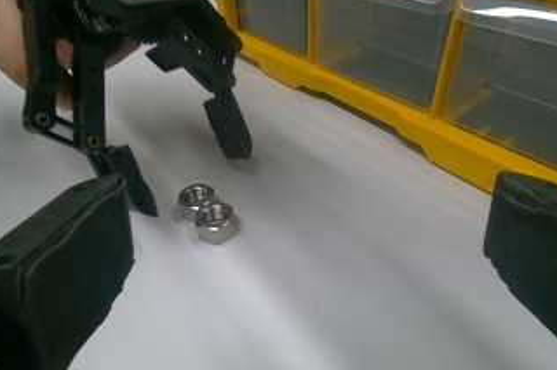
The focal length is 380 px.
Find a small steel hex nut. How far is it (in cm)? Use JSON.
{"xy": [214, 218], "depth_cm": 21.3}
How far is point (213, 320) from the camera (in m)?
0.172
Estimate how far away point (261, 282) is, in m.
0.187
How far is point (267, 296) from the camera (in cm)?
18.0
